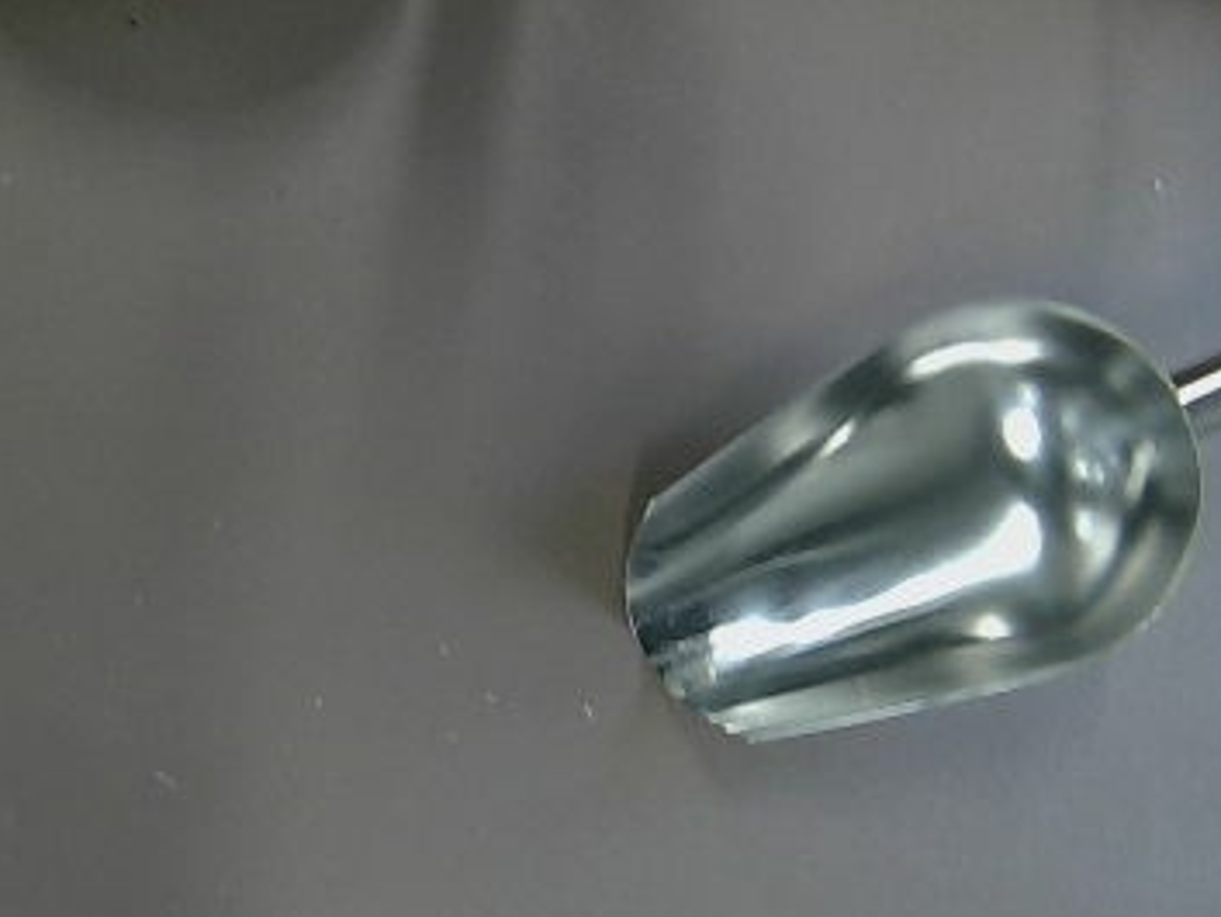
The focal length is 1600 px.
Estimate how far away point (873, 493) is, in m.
0.425
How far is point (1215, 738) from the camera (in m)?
0.448
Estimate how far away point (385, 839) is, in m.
0.439
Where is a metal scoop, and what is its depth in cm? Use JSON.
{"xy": [970, 513], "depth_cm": 42.5}
